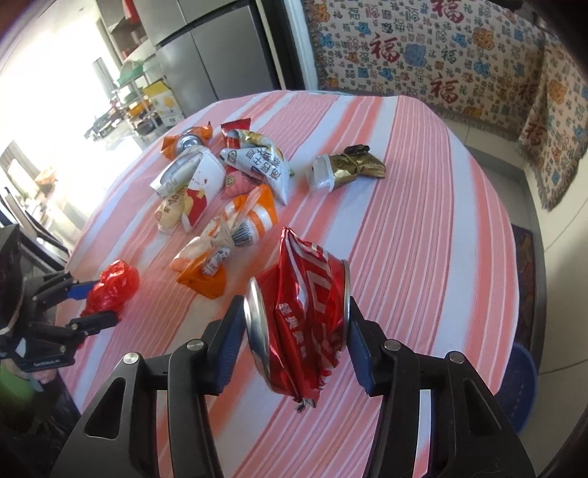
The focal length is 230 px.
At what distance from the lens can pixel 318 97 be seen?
346 millimetres

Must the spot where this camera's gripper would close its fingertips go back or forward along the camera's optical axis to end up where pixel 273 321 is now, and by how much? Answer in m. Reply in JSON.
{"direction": "back", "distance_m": 0.039}

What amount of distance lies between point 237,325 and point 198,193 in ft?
0.53

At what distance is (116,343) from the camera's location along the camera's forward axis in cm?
17.4

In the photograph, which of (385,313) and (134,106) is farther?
(134,106)

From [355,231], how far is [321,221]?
0.03m

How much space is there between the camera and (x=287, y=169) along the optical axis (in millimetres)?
217

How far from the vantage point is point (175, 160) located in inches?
9.90

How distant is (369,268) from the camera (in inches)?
6.70

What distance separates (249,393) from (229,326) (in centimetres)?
9.0

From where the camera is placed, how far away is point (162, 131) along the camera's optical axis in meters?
1.65

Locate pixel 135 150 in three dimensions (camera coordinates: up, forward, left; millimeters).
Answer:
(1236, 2296, 2072)

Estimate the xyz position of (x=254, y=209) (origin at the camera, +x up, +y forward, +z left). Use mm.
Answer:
(28, 182, 30)

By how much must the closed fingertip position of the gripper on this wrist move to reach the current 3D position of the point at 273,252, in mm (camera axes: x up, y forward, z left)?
(29, 67, 17)

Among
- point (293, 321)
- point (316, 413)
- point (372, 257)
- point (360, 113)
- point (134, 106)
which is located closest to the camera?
point (293, 321)

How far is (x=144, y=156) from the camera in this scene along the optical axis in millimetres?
388

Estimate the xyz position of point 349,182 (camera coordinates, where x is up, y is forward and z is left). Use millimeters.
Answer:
(58, 205, -55)

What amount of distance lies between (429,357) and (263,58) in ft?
3.73

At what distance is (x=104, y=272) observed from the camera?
163 millimetres

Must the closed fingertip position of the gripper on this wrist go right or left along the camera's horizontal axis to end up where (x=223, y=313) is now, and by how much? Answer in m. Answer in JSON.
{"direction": "left", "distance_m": 0.057}

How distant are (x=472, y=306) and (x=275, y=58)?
1.07m

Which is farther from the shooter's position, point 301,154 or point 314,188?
point 301,154

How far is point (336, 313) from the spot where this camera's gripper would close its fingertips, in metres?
0.04

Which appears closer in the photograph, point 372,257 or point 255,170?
point 372,257

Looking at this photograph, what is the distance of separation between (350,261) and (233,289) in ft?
0.33

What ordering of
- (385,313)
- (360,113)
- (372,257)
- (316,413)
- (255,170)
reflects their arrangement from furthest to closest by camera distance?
1. (360,113)
2. (255,170)
3. (372,257)
4. (385,313)
5. (316,413)

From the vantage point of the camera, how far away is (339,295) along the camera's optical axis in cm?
9.6
